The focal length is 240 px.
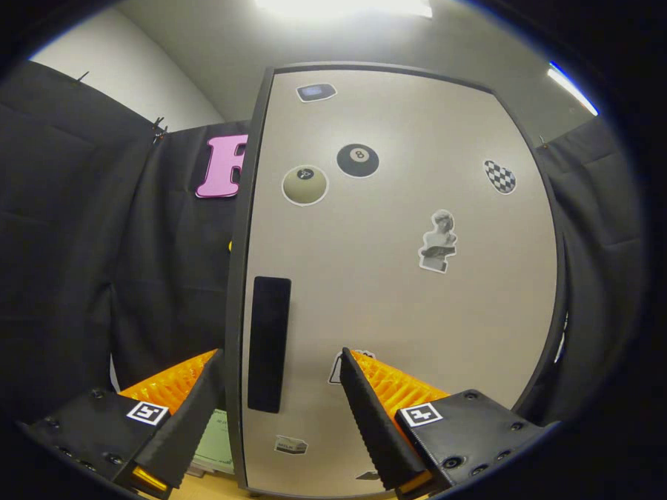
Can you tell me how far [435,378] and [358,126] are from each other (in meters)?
0.31

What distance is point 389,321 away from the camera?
0.20 metres

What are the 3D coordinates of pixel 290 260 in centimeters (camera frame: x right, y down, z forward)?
(-3.9, 1.1, 21.2)

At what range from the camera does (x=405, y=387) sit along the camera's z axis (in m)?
0.10

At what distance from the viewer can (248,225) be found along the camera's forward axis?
8.62 inches

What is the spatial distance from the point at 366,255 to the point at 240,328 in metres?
0.14

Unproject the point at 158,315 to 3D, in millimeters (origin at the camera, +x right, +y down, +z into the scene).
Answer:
(-572, 252, 598)

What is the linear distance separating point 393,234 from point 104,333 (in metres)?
1.04

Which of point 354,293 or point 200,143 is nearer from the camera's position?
point 354,293

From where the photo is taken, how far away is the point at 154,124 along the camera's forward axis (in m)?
0.88

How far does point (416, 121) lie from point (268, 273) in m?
0.26

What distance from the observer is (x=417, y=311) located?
0.20 meters

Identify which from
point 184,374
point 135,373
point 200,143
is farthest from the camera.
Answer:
point 200,143

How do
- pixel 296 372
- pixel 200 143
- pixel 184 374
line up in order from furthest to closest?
1. pixel 200 143
2. pixel 296 372
3. pixel 184 374

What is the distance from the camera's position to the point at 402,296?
7.86 inches

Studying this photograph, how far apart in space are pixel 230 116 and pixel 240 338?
2.69 m

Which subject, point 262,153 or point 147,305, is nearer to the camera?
point 262,153

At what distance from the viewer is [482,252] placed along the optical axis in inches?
7.88

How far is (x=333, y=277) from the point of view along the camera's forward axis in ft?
0.68

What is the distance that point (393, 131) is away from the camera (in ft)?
0.75

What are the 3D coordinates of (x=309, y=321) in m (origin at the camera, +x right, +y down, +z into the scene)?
(-0.020, 0.073, 0.201)

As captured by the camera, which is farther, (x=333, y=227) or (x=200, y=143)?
(x=200, y=143)

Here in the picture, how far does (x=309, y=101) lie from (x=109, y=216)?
972mm
